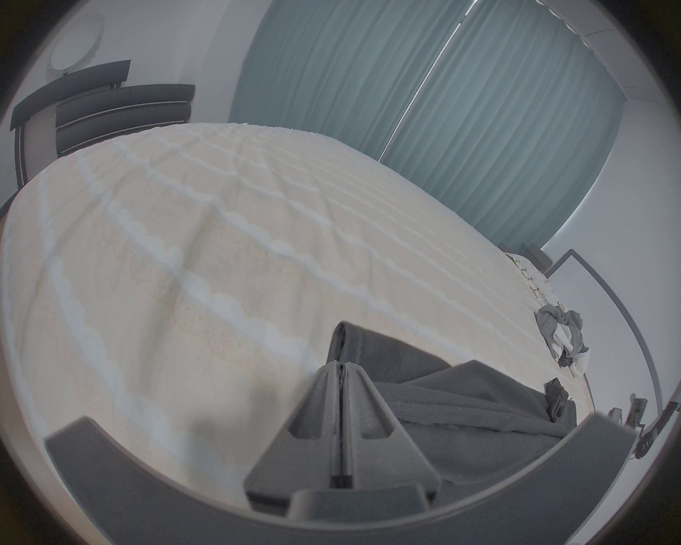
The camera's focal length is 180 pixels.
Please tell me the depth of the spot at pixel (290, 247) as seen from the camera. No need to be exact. 0.17 meters
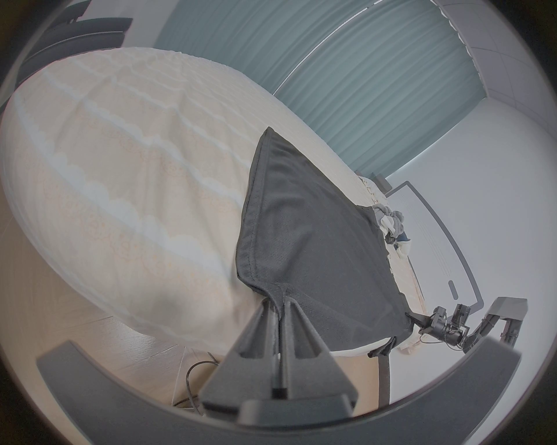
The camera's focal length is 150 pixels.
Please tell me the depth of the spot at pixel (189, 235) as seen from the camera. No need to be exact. 0.10 meters
